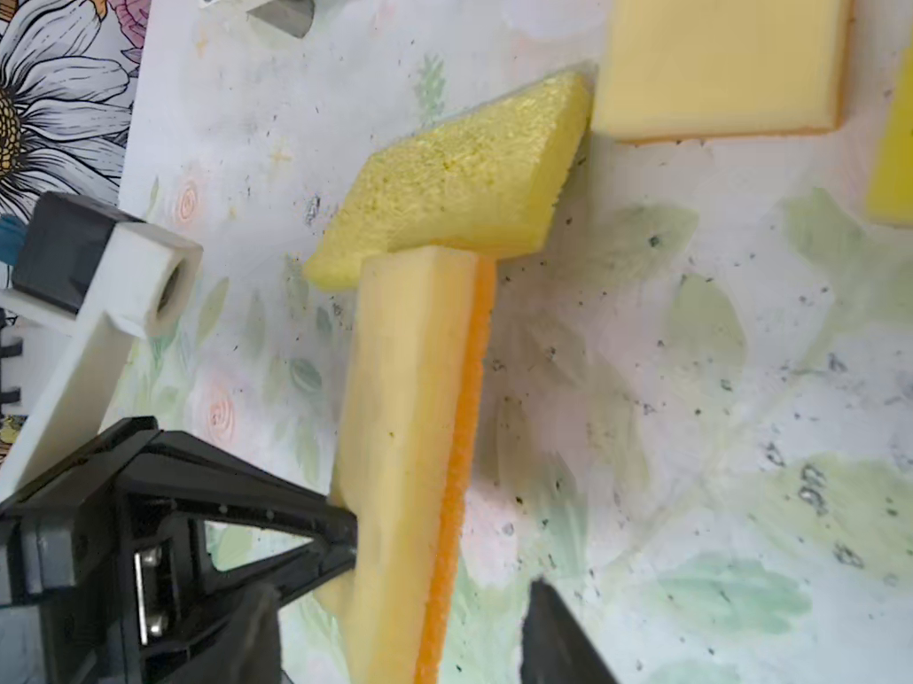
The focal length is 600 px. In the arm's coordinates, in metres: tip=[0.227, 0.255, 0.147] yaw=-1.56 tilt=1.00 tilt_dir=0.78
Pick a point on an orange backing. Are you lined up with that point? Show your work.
Orange backing: at (459, 448)
Spot straight below the gripper: (716, 505)
Offset right in the picture ≈ -0.054 m
Offset up in the picture ≈ 0.017 m
Picture right, in the arm's axes = (cos(yaw), sin(yaw)) = (cos(-1.56), sin(-1.56)) = (0.011, -1.000)
Picture up, in the arm's axes = (-sin(yaw), cos(yaw)) = (1.000, 0.011)
Move = offset right × picture right + offset up × picture up = -0.054 × (0.011, -1.000) + 0.017 × (1.000, 0.011) = (0.016, 0.054) m
Goal = tip + move = (0.227, 0.255) + (0.016, 0.054) = (0.243, 0.309) m
Length of the move = √(0.016² + 0.054²) = 0.056 m
Lined up (within 0.02 m)? 0.056 ≥ 0.02, so no
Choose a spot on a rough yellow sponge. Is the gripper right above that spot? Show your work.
Rough yellow sponge: at (457, 182)
Spot straight below the gripper: (716, 505)
Offset right in the picture ≈ -0.073 m
Offset up in the picture ≈ 0.110 m
Picture right, in the arm's axes = (cos(yaw), sin(yaw)) = (cos(-1.56), sin(-1.56)) = (0.011, -1.000)
Picture up, in the arm's axes = (-sin(yaw), cos(yaw)) = (1.000, 0.011)
Move = offset right × picture right + offset up × picture up = -0.073 × (0.011, -1.000) + 0.110 × (1.000, 0.011) = (0.109, 0.074) m
Goal = tip + move = (0.227, 0.255) + (0.109, 0.074) = (0.336, 0.329) m
Length of the move = √(0.109² + 0.074²) = 0.132 m
Lined up (within 0.02 m)? 0.132 ≥ 0.02, so no
